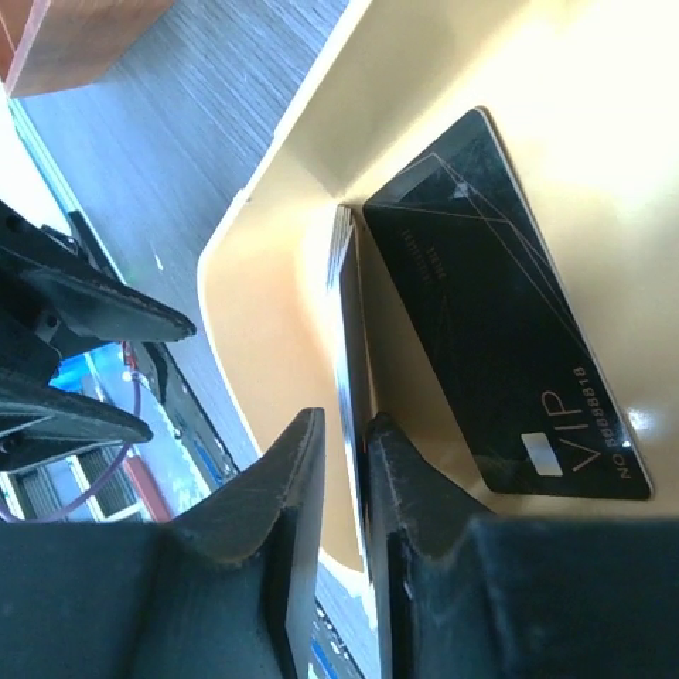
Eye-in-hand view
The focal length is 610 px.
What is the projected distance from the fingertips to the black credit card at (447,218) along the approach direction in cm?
3.1
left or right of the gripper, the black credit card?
right
